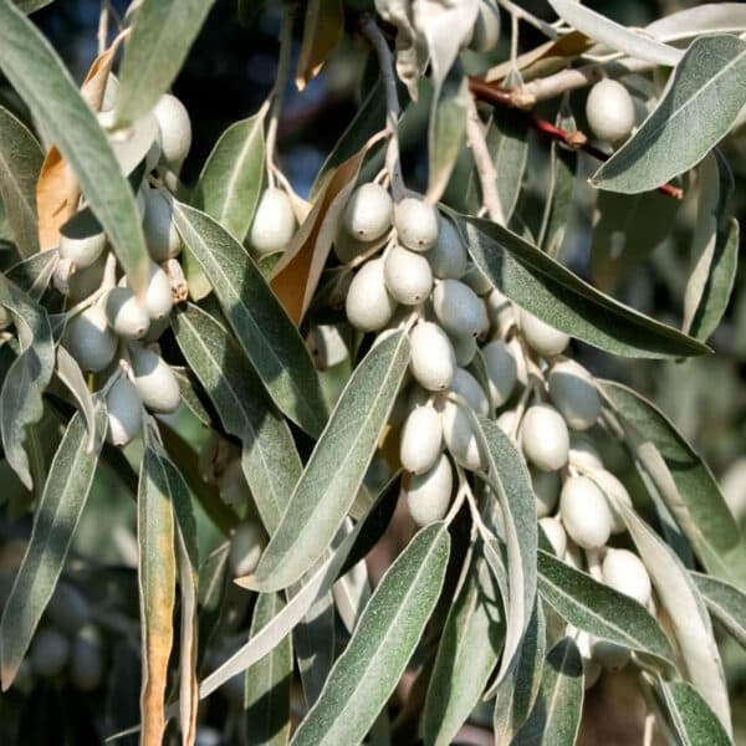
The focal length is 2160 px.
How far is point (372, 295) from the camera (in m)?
0.383
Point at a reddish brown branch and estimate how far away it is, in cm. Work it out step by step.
Location: (546, 126)
Opposite edges: (469, 78), (680, 198)
Size in pixels = √((680 − 469)² + (198 − 78)²) = 243 px
Actual size ≈ 5.0 cm
Distance = focal length × actual size / size in pixels = 2160 × 5.0 / 243 = 44.4 cm
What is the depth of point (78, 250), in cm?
37.2
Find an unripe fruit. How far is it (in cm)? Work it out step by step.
Location: (430, 492)
Opposite edges: (417, 524), (445, 455)
Size in pixels = √((445 − 417)² + (524 − 455)²) = 74 px
Actual size ≈ 1.3 cm
Distance = focal length × actual size / size in pixels = 2160 × 1.3 / 74 = 37.9 cm
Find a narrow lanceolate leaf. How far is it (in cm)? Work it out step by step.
Location: (515, 537)
Opposite edges: (490, 420), (495, 689)
Size in pixels = √((495 − 490)² + (689 − 420)²) = 269 px
Actual size ≈ 4.5 cm
Distance = focal length × actual size / size in pixels = 2160 × 4.5 / 269 = 36.1 cm
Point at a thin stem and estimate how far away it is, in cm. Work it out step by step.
Location: (391, 105)
Opposite edges: (368, 15), (400, 199)
Size in pixels = √((400 − 368)² + (199 − 15)²) = 187 px
Actual size ≈ 3.4 cm
Distance = focal length × actual size / size in pixels = 2160 × 3.4 / 187 = 39.3 cm
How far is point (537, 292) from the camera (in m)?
0.390
